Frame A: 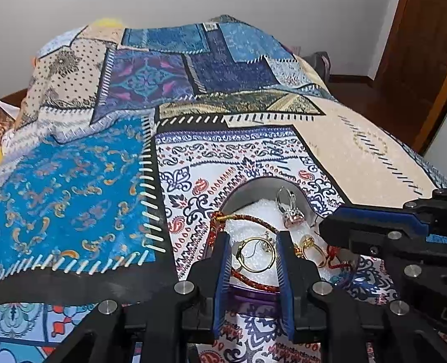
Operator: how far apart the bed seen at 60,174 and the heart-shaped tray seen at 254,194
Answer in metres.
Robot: 0.200 m
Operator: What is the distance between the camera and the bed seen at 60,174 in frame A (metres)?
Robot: 0.227 m
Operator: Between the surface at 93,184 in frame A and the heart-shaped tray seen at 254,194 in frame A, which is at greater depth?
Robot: The surface at 93,184 in frame A
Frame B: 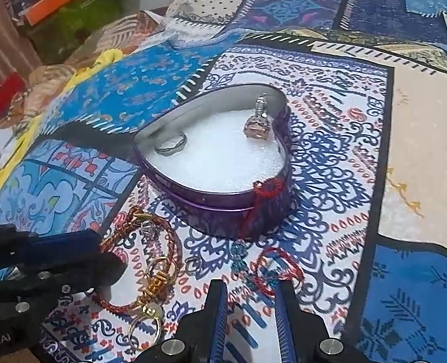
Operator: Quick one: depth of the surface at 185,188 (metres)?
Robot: 0.142 m
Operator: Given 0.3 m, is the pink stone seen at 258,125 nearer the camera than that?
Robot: Yes
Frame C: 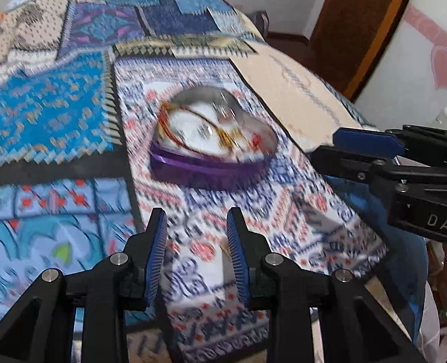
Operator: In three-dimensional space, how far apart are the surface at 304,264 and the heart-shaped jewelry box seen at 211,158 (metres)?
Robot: 0.100 m
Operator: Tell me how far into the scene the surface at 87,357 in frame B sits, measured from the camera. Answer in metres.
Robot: 0.121 m
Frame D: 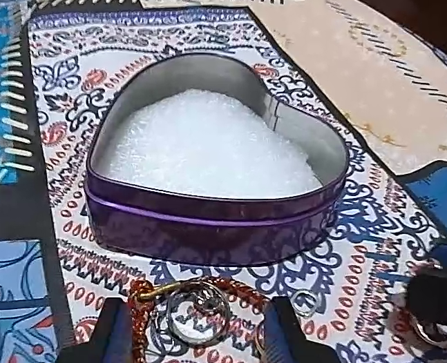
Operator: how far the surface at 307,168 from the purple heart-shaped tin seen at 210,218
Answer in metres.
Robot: 0.053 m
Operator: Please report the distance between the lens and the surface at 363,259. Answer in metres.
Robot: 0.166 m
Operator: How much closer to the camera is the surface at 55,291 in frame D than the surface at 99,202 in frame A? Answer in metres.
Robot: 0.065 m
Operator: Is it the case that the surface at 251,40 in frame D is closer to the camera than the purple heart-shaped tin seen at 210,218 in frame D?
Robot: No
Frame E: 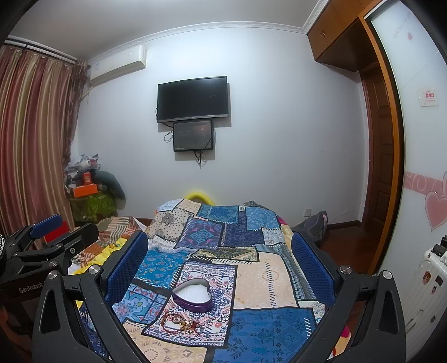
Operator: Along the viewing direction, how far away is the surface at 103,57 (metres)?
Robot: 1.483 m
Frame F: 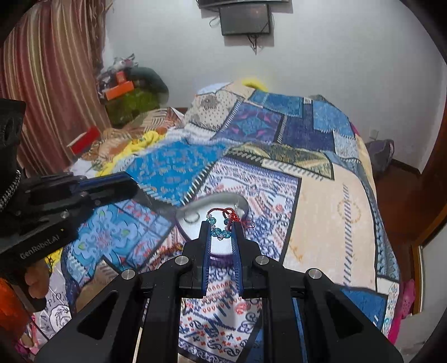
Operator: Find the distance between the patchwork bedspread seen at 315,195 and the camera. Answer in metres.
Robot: 0.277 m
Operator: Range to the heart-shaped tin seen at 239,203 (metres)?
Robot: 0.238 m
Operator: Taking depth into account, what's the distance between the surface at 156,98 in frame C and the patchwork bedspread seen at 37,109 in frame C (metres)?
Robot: 0.136 m
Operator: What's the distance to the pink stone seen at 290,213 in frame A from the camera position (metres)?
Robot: 0.175 m
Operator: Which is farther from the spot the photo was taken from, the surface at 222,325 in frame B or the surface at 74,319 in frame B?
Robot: The surface at 74,319 in frame B
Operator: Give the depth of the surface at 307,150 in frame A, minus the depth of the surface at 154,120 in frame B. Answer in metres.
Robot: 0.087 m
